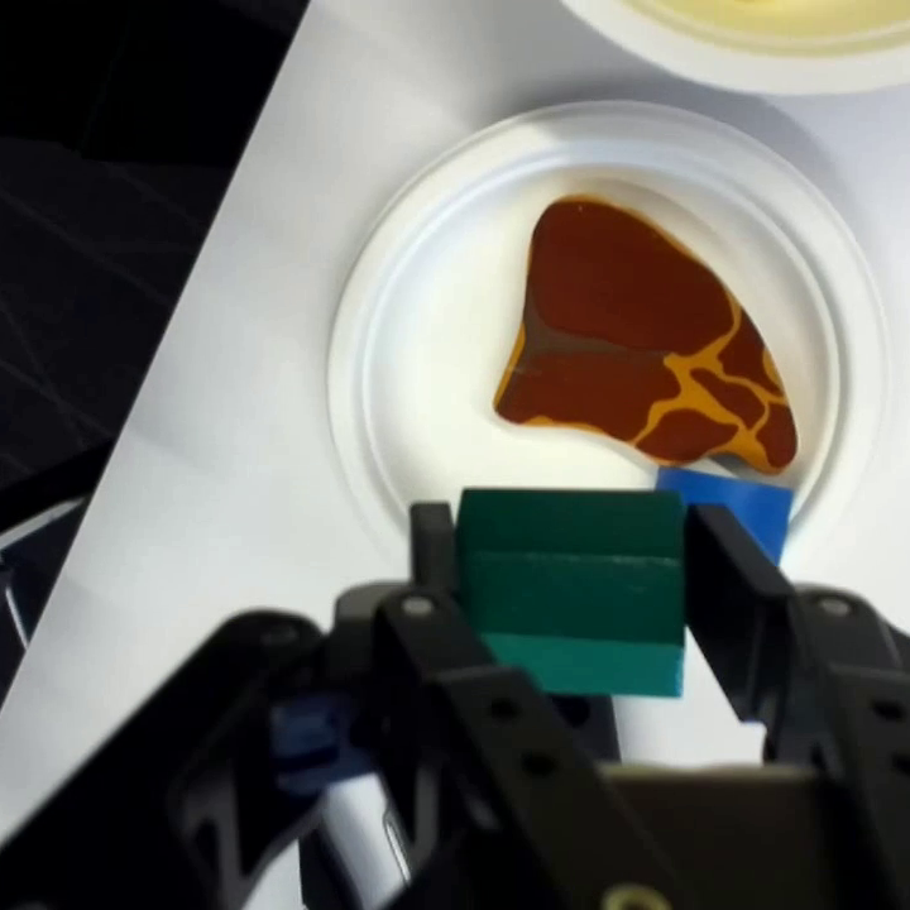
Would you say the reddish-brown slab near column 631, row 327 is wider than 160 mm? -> no
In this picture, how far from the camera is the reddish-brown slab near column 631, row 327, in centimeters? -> It's roughly 24.5 cm from the lens.
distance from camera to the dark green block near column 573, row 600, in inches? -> That's 6.5 in.
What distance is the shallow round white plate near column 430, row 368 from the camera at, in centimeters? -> It's about 26.9 cm away.
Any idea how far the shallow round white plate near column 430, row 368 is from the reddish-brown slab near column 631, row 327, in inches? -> My estimate is 2.3 in.
